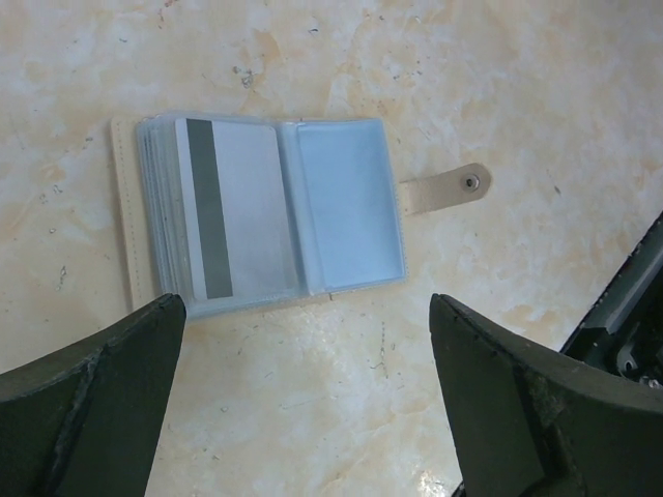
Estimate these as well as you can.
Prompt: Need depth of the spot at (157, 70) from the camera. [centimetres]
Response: 22.4 cm

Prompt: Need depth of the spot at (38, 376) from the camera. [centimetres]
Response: 7.8 cm

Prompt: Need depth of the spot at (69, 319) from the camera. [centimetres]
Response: 19.1 cm

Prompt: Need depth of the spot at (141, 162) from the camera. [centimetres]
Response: 21.3 cm

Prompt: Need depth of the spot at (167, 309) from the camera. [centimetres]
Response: 12.9 cm

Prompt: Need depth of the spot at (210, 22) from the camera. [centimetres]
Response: 24.0 cm

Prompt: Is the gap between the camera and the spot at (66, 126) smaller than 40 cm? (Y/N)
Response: Y

